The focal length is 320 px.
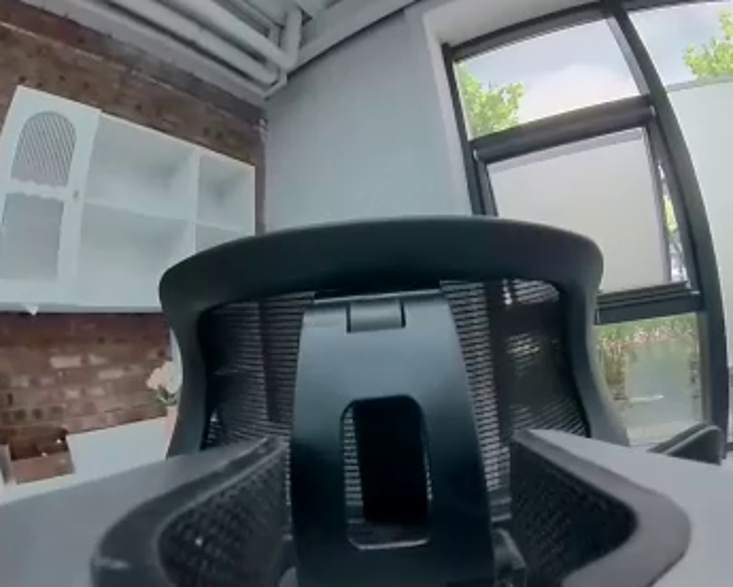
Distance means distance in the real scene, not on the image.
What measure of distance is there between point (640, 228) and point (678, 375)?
67.1 cm

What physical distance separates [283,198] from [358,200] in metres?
0.536

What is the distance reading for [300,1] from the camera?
4.706ft

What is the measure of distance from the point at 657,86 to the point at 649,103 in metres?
0.113

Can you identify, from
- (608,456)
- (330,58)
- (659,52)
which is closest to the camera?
(608,456)

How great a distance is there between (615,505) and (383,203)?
1427 mm

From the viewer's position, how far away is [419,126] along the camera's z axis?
1312 millimetres

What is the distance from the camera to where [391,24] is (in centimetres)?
140.9

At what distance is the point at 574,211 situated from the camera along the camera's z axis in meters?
1.270

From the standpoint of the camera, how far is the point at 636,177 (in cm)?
109.9

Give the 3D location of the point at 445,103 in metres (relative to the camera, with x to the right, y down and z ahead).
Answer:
(0.352, -0.892, 1.332)

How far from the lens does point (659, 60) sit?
0.937 m

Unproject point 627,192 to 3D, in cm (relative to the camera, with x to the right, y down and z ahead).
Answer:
(116.2, -45.0, 112.7)

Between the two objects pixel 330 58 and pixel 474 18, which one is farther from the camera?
pixel 330 58

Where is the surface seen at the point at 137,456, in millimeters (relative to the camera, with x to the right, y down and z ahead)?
(-830, 582, 986)

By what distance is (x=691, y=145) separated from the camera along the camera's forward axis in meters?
0.906

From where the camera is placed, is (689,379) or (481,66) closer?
(689,379)

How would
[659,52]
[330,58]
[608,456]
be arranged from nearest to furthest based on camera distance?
[608,456], [659,52], [330,58]

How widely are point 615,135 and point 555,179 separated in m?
0.362

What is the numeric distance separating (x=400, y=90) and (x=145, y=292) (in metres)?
1.418

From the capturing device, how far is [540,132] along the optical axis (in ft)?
4.071

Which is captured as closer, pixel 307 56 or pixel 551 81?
pixel 551 81

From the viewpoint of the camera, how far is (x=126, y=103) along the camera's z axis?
46.93 inches
